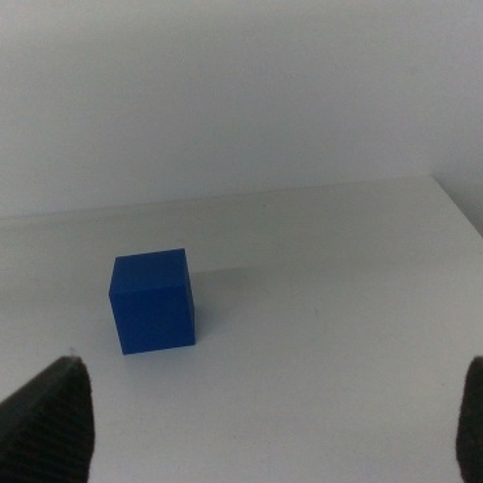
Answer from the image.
To line up with the blue cube, the gripper must shift left.
Along the gripper's pointing direction, the blue cube lies ahead of the fingertips by 0.261 m.
